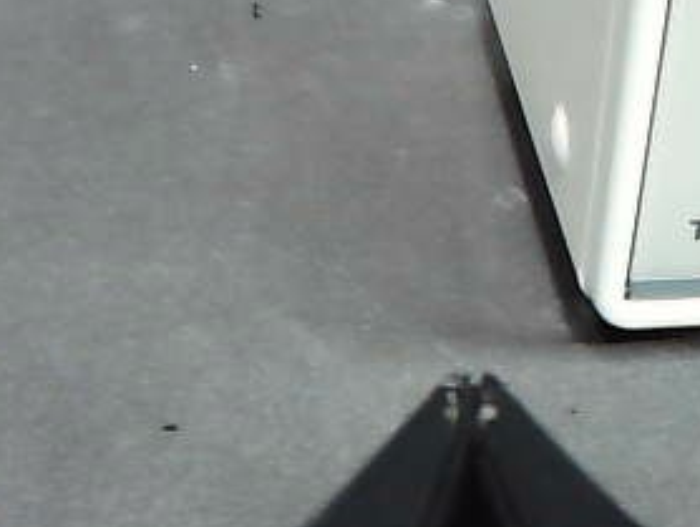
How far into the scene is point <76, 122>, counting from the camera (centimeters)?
40.2 cm

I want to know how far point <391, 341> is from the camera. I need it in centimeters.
30.8 cm

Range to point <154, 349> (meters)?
0.309 m

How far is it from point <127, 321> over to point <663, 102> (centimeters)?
15.7 cm

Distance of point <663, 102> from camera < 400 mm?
yes

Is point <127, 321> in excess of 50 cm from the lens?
no

